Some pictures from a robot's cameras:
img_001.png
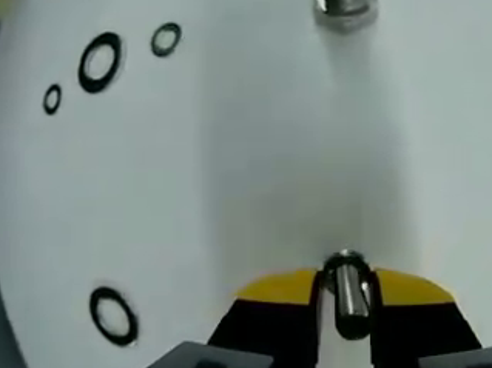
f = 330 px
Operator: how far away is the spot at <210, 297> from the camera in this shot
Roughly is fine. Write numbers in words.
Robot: one hundred forty-eight millimetres
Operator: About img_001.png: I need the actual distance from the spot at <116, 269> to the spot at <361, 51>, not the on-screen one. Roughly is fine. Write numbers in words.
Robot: one hundred sixty-five millimetres
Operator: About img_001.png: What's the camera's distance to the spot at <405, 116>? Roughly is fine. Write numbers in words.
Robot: one hundred twenty-six millimetres
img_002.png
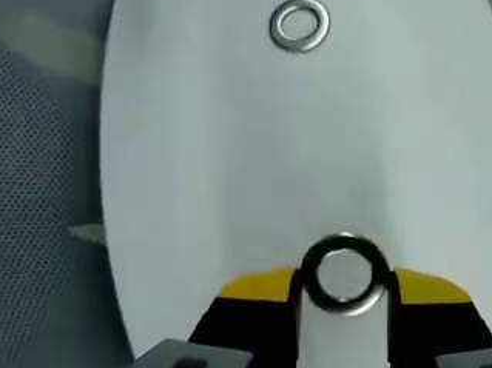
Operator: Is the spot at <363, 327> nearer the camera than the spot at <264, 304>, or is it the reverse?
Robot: the spot at <264, 304>
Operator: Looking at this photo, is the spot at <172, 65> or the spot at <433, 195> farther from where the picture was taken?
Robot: the spot at <172, 65>
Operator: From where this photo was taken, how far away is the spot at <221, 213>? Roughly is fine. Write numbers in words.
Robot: one hundred eighty-two millimetres
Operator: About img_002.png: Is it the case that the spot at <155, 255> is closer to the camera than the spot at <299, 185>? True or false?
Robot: false
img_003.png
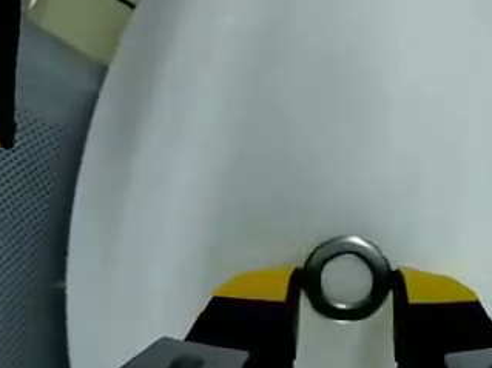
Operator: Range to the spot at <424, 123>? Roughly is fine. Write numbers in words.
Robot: one hundred twenty-four millimetres
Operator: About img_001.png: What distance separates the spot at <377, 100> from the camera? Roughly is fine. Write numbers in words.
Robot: one hundred twenty-nine millimetres
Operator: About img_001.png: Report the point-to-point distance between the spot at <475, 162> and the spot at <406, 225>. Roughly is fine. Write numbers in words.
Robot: forty-three millimetres
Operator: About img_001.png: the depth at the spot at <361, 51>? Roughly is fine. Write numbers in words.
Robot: one hundred thirty-one millimetres
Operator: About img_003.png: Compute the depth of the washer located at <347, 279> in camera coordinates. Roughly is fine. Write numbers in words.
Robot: one hundred twenty-five millimetres
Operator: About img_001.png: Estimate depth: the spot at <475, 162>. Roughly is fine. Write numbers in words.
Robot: one hundred seventeen millimetres
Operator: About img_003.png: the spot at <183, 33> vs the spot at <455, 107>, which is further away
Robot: the spot at <183, 33>
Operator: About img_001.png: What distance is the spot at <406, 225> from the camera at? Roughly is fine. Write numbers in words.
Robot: one hundred twenty-five millimetres
